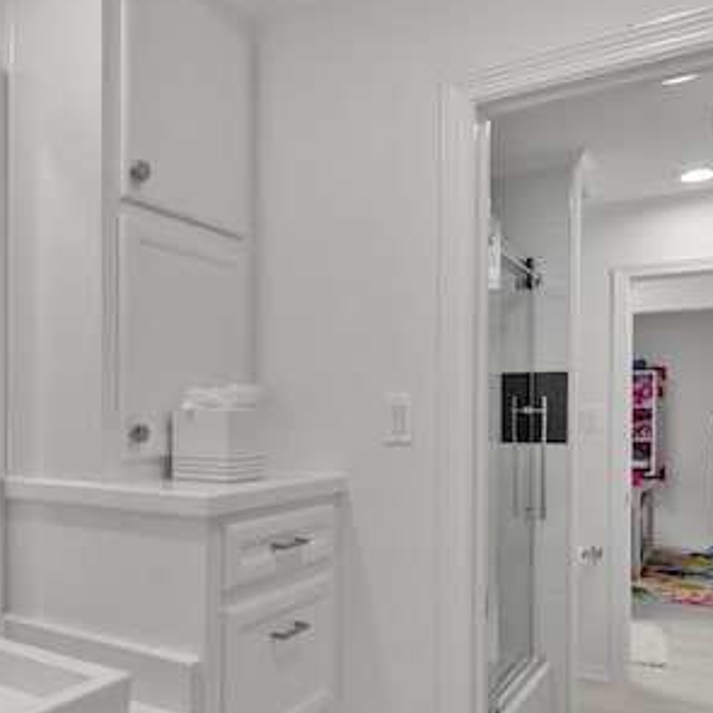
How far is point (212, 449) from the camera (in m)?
1.687
